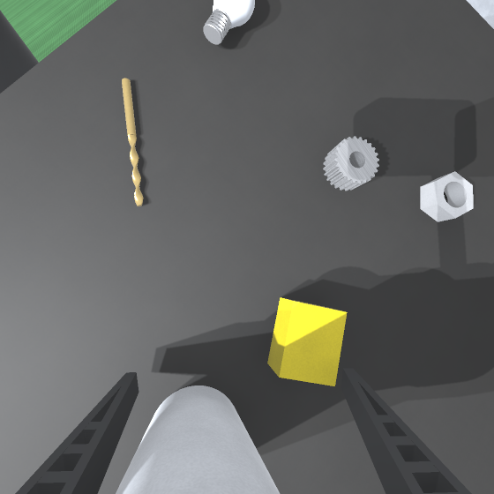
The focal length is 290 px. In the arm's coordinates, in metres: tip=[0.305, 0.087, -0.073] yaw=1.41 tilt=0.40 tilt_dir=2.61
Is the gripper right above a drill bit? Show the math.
Drill bit: pixel (131, 138)
Going straight down, the gripper lands at: (234, 366)
Offset right in the image ≈ -0.056 m
Offset up in the image ≈ 0.123 m
Image right, in the arm's axes = (cos(yaw), sin(yaw)) = (cos(1.41), sin(1.41)) = (0.160, 0.987)
Image up, in the arm's axes = (-sin(yaw), cos(yaw)) = (-0.987, 0.160)
Move = offset right × image right + offset up × image up = -0.056 × (0.160, 0.987) + 0.123 × (-0.987, 0.160) = (-0.130, -0.036) m
New position = tip + move = (0.305, 0.087) + (-0.130, -0.036) = (0.175, 0.051) m
Distance to move = √((-0.130)² + (-0.036)²) = 0.135 m
Lined up (within 0.02 m)? 0.135 ≥ 0.02, so no
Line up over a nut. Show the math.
Nut: pixel (453, 193)
Going straight down, the gripper lands at: (234, 366)
Offset right in the image ≈ 0.143 m
Offset up in the image ≈ 0.100 m
Image right, in the arm's axes = (cos(yaw), sin(yaw)) = (cos(1.41), sin(1.41)) = (0.160, 0.987)
Image up, in the arm's axes = (-sin(yaw), cos(yaw)) = (-0.987, 0.160)
Move = offset right × image right + offset up × image up = 0.143 × (0.160, 0.987) + 0.100 × (-0.987, 0.160) = (-0.076, 0.157) m
New position = tip + move = (0.305, 0.087) + (-0.076, 0.157) = (0.229, 0.244) m
Distance to move = √((-0.076)² + 0.157²) = 0.174 m
Lined up already (within 0.02 m)? 0.174 ≥ 0.02, so no
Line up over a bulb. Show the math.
Bulb: pixel (227, 18)
Going straight down, the gripper lands at: (234, 366)
Offset right in the image ≈ -0.006 m
Offset up in the image ≈ 0.189 m
Image right, in the arm's axes = (cos(yaw), sin(yaw)) = (cos(1.41), sin(1.41)) = (0.160, 0.987)
Image up, in the arm's axes = (-sin(yaw), cos(yaw)) = (-0.987, 0.160)
Move = offset right × image right + offset up × image up = -0.006 × (0.160, 0.987) + 0.189 × (-0.987, 0.160) = (-0.188, 0.024) m
New position = tip + move = (0.305, 0.087) + (-0.188, 0.024) = (0.117, 0.111) m
Distance to move = √((-0.188)² + 0.024²) = 0.190 m
Lined up already (within 0.02 m)? 0.190 ≥ 0.02, so no
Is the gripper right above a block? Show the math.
Block: pixel (307, 342)
Going straight down, the gripper lands at: (234, 366)
Offset right in the image ≈ 0.033 m
Offset up in the image ≈ 0.015 m
Image right, in the arm's axes = (cos(yaw), sin(yaw)) = (cos(1.41), sin(1.41)) = (0.160, 0.987)
Image up, in the arm's axes = (-sin(yaw), cos(yaw)) = (-0.987, 0.160)
Move = offset right × image right + offset up × image up = 0.033 × (0.160, 0.987) + 0.015 × (-0.987, 0.160) = (-0.010, 0.035) m
New position = tip + move = (0.305, 0.087) + (-0.010, 0.035) = (0.295, 0.122) m
Distance to move = √((-0.010)² + 0.035²) = 0.036 m
Lined up (within 0.02 m)? 0.036 ≥ 0.02, so no
